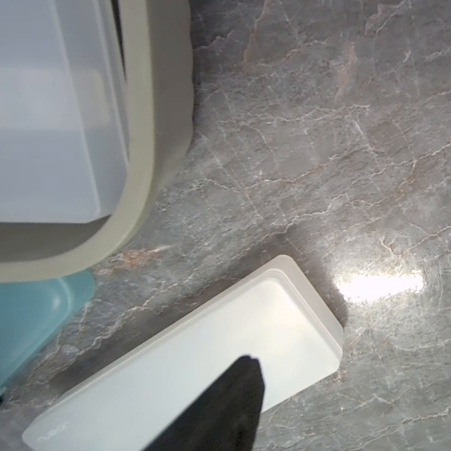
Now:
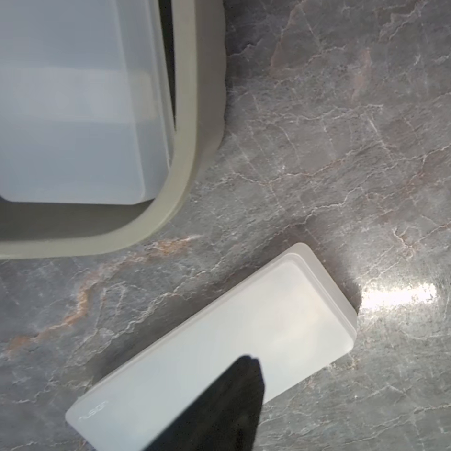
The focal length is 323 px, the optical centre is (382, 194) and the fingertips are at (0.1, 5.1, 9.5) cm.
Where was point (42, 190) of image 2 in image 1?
out of view
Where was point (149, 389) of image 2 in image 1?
[118, 410]
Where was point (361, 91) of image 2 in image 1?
[345, 90]
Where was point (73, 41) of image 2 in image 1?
[3, 33]
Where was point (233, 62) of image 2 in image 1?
[201, 55]
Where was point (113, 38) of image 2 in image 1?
[50, 31]
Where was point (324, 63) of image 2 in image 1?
[304, 58]
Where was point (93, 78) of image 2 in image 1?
[31, 78]
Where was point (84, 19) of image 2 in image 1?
[14, 7]
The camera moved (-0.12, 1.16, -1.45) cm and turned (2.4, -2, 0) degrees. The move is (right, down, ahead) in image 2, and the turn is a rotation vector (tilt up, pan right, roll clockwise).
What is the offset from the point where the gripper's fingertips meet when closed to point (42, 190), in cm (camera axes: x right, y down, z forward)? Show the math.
In image 1: out of view, so can't triangulate
Estimated depth ≈ 14.0 cm
Right of the camera = (x - centre x) * depth / focal length = (42 - 382) * 14.0 / 323 = -14.7 cm
Down from the camera = (y - centre y) * depth / focal length = (190 - 194) * 14.0 / 323 = -0.2 cm
From the fingertips = (right, down, depth) - fingertips = (-14.7, -0.2, 14.0) - (0.1, 5.1, 9.5) = (-14.8, -5.3, 4.5) cm
Between the fingers? no
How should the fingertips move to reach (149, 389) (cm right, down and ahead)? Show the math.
In image 1: (118, 410)
Lens distortion: small
With the camera's turn undone = (118, 410) rotated by (-2.4, 2, 0) degrees = (129, 424)
Shift in y = 424 - 389 = 35 px
Pixels from centre = 424 - 194 = 230 px
Depth = (focal length * move down - pixels from centre * move ahead) / shift = (323 * 1.16 - 230 * (-1.45)) / 35 = (374.68 - (-333.5)) / 35 = 708.18 / 35 = 20.2 cm
Right of the camera ≈ -14.6 cm
Down from the camera ≈ 11.4 cm
From the fingertips = (right, down, depth) - fingertips = (-14.6, 11.4, 20.2) - (0.1, 5.1, 9.5) = (-14.7, 6.3, 10.7) cm
Between the fingers? no
